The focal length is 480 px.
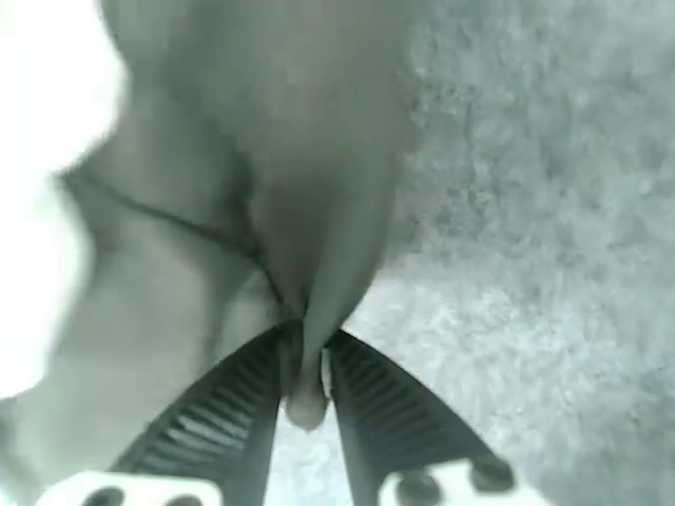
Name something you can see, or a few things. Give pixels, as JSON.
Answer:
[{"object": "white shirt", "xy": [210, 210]}]

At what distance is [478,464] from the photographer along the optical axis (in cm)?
7.8

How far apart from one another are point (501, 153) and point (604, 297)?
0.171 ft

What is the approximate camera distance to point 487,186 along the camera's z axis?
130 millimetres

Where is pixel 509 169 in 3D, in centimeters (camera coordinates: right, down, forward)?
(4.7, -2.3, 12.8)

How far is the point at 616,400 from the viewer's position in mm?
146

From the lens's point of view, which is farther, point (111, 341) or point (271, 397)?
point (111, 341)

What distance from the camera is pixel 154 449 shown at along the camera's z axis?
0.084 metres

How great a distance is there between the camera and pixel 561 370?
0.474 ft

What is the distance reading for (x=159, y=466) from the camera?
8.1cm

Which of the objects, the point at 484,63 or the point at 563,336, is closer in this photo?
the point at 484,63

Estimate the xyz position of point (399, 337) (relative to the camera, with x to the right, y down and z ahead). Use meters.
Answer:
(0.020, 0.026, 0.146)

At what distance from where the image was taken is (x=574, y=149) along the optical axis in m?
0.125

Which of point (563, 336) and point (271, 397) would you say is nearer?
point (271, 397)

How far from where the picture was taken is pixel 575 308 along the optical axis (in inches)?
5.45

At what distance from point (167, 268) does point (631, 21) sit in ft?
0.438

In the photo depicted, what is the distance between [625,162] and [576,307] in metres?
0.042

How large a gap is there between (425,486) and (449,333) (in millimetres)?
74
